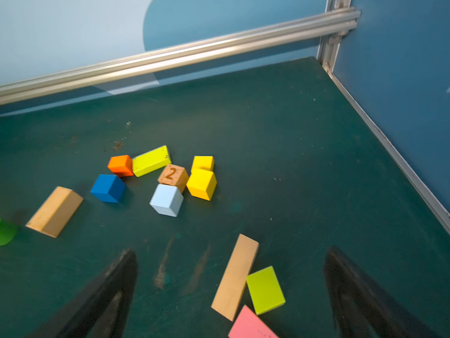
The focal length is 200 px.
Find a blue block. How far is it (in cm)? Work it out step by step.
Position in the image: (108, 188)
Endpoints: (102, 200), (115, 175)
Apparent span = sqrt((115 - 102)^2 + (200 - 175)^2) = 28 px
True span ≈ 4.0 cm
Depth = focal length * true span / apparent span = 200 * 4.0 / 28 = 28.6 cm
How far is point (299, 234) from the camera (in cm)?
25.5
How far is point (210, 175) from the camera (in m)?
0.289
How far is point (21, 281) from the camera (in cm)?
26.3
